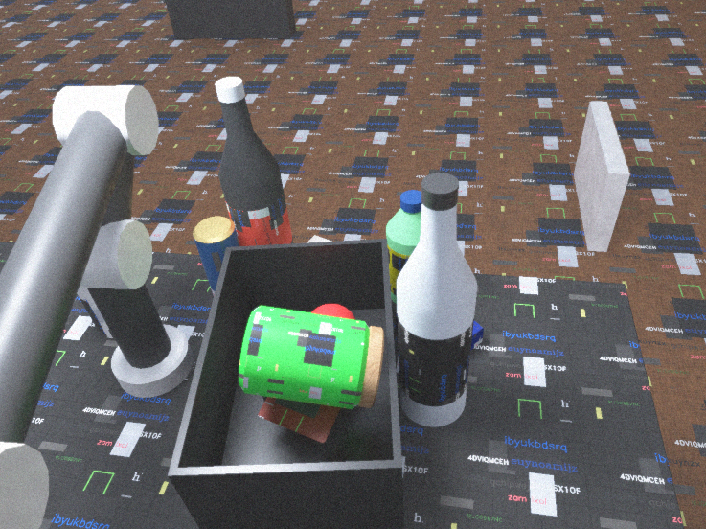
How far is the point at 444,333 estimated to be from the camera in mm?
526

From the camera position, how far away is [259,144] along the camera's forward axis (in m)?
0.68

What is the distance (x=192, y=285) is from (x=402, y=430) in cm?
38.9

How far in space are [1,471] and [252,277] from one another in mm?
430

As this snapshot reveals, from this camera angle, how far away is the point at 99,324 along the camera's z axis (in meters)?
0.74

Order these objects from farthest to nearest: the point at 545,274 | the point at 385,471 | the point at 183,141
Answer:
1. the point at 183,141
2. the point at 545,274
3. the point at 385,471

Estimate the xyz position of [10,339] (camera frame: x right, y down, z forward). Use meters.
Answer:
(-0.229, 0.050, 0.378)

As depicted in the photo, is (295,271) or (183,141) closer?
(295,271)

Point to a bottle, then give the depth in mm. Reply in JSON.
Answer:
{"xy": [250, 174], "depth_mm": 678}

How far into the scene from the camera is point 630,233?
70.87 inches

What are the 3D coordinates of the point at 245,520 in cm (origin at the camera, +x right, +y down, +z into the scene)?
(-10.3, 24.6, 54.2)

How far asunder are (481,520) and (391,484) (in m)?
0.12

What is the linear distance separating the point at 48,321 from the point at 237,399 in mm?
307

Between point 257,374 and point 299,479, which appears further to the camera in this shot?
point 257,374

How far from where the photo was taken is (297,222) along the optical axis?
6.456ft

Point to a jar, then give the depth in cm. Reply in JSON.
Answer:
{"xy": [311, 357], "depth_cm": 53.1}

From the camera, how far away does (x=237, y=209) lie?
0.71m

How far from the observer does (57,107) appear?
571 mm

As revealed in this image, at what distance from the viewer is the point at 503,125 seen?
7.743ft
